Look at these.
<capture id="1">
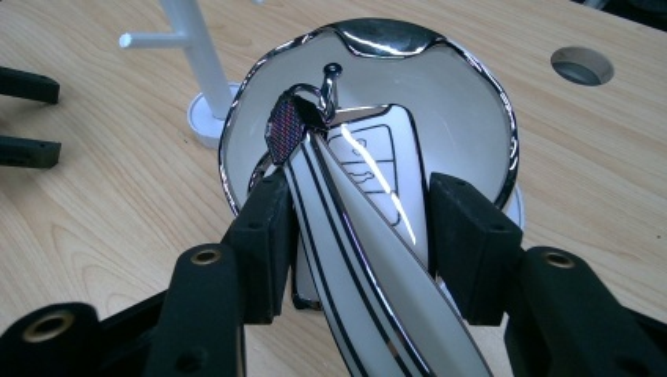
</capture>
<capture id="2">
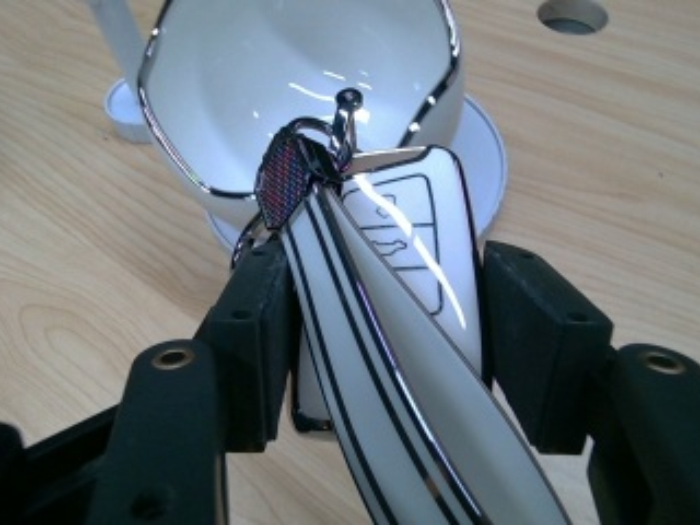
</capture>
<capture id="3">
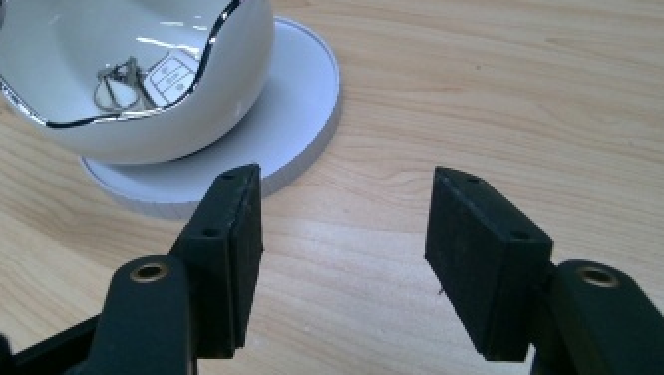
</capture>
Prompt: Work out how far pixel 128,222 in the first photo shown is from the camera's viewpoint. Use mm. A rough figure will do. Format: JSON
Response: {"answer_mm": 241}

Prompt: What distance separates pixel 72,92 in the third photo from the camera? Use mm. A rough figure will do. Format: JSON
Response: {"answer_mm": 243}

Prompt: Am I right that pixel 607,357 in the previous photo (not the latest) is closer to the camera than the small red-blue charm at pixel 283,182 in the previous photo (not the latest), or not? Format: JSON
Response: {"answer": true}

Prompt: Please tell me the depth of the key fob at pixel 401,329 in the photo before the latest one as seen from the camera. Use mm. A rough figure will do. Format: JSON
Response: {"answer_mm": 79}

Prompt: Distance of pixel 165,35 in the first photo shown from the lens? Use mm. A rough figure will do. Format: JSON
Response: {"answer_mm": 190}

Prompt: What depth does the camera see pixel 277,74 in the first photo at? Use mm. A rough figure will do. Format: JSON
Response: {"answer_mm": 166}

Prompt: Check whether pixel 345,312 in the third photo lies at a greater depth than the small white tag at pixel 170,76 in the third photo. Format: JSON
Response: {"answer": false}

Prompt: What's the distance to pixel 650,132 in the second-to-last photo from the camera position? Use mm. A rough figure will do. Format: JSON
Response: {"answer_mm": 279}

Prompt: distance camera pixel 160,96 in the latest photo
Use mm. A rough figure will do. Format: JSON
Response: {"answer_mm": 235}

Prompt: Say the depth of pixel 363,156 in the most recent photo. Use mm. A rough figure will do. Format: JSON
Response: {"answer_mm": 243}

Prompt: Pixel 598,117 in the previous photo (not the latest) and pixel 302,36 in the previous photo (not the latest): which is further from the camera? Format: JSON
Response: {"answer": "pixel 598,117 in the previous photo (not the latest)"}

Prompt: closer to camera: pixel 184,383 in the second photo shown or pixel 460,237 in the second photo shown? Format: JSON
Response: {"answer": "pixel 184,383 in the second photo shown"}

